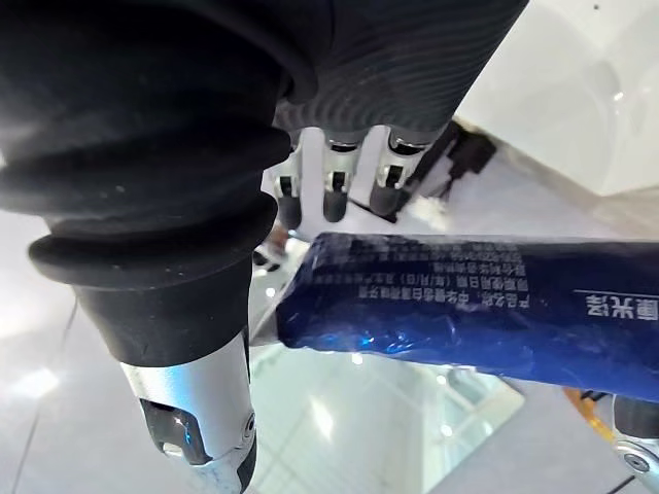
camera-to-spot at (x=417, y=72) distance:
69 millimeters.
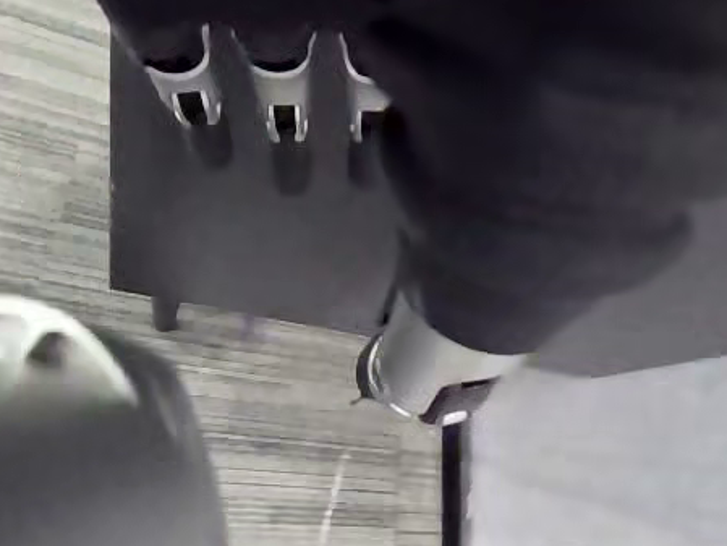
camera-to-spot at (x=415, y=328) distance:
135 millimeters.
